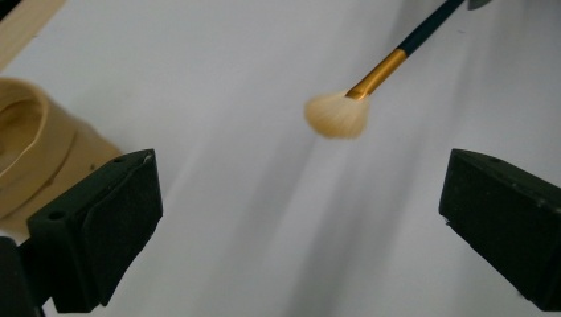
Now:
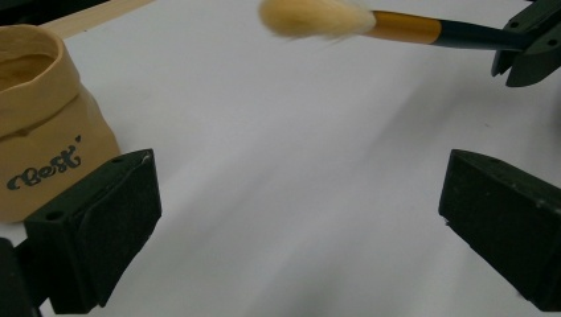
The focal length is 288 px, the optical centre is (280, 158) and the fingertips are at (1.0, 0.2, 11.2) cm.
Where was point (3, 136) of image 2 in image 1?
[33, 195]
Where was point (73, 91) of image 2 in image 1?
[71, 131]
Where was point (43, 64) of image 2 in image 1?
[26, 108]
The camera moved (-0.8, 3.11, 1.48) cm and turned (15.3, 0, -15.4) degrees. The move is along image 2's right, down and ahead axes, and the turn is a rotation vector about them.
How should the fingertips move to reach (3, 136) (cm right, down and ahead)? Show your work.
In image 1: (33, 195)
Lens distortion: small
With the camera's turn undone = (33, 195) rotated by (-15.3, 0, 15.4) degrees = (12, 204)
Disparity in y = 204 - 136 = 68 px
Pixels from centre = 204 - 158 = 46 px
Depth = (focal length * move down - pixels from centre * move ahead) / disparity = (288 * 3.11 - 46 * 1.48) / 68 = (895.68 - 68.08) / 68 = 827.6 / 68 = 12.2 cm
Right of the camera ≈ -11.9 cm
Down from the camera ≈ -0.9 cm
Offset = (right, down, depth) - fingertips = (-11.9, -0.9, 12.2) - (1.0, 0.2, 11.2) = (-12.9, -1.1, 1.0) cm
Would closing now pinch that exact spot? no
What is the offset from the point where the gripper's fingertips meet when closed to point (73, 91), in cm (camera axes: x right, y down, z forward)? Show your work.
In image 1: (71, 131)
Lens distortion: small
With the camera's turn undone = (71, 131) rotated by (-15.3, 0, 15.4) degrees = (78, 153)
Disparity in y = 153 - 91 = 62 px
Pixels from centre = 153 - 158 = -5 px
Depth = (focal length * move down - pixels from centre * move ahead) / disparity = (288 * 3.11 - (-5) * 1.48) / 62 = (895.68 - (-7.4)) / 62 = 903.08 / 62 = 14.6 cm
Right of the camera = (x - centre x) * depth / focal length = (73 - 280) * 14.6 / 288 = -10.5 cm
Down from the camera = (y - centre y) * depth / focal length = (91 - 158) * 14.6 / 288 = -3.4 cm
Offset = (right, down, depth) - fingertips = (-10.5, -3.4, 14.6) - (1.0, 0.2, 11.2) = (-11.5, -3.6, 3.4) cm
Would closing now pinch that exact spot? no
